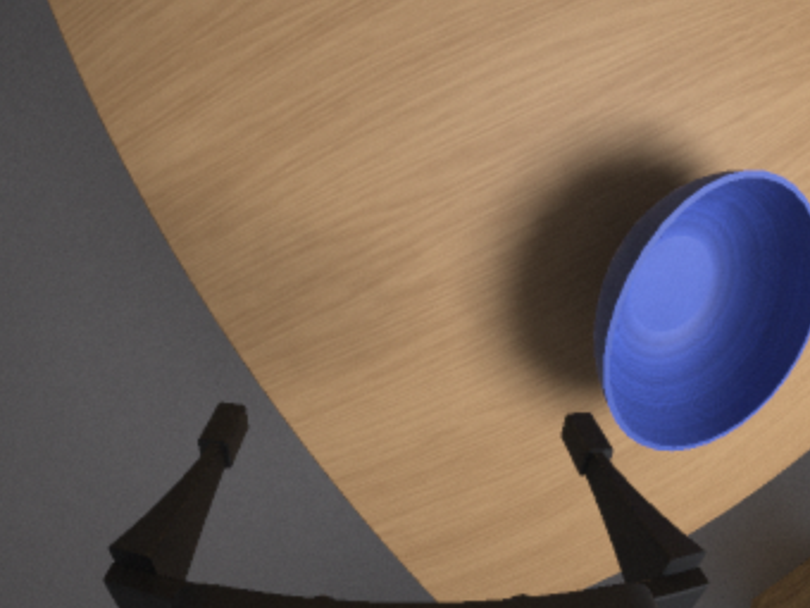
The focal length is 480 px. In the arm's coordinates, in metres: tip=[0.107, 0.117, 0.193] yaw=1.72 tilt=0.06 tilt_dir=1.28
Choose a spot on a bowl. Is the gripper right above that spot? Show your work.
Bowl: pixel (708, 308)
Going straight down, the gripper lands at: (392, 306)
Gap right in the image ≈ 0.184 m
Gap up in the image ≈ 0.000 m
Image right, in the arm's axes = (cos(yaw), sin(yaw)) = (cos(1.72), sin(1.72)) = (-0.149, 0.989)
Image up, in the arm's axes = (-sin(yaw), cos(yaw)) = (-0.989, -0.149)
Move = gap right · image right + gap up · image up = 0.184 · (-0.149, 0.989) + 0.000 · (-0.989, -0.149) = (-0.027, 0.182) m
Target = tip + move = (0.107, 0.117) + (-0.027, 0.182) = (0.080, 0.299) m
Length of the move = √((-0.027)² + 0.182²) = 0.184 m
Lined up (within 0.02 m)? 0.184 ≥ 0.02, so no
